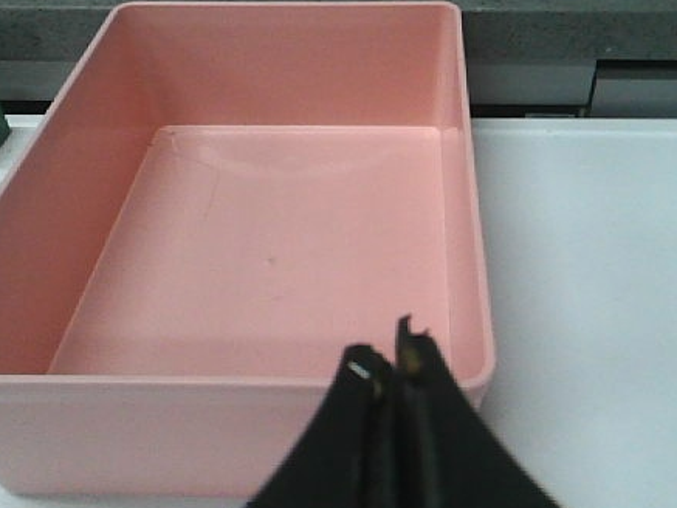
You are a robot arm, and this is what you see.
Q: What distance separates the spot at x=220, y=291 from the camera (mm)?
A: Looks like 464 mm.
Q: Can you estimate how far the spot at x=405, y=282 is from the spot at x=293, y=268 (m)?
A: They're about 0.070 m apart.
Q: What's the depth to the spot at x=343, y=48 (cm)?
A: Approximately 53.0 cm.
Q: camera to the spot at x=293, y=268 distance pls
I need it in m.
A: About 0.475 m from the camera.
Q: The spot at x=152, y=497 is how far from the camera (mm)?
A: Depth: 379 mm.
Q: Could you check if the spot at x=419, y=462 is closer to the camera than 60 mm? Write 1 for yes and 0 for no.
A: 0
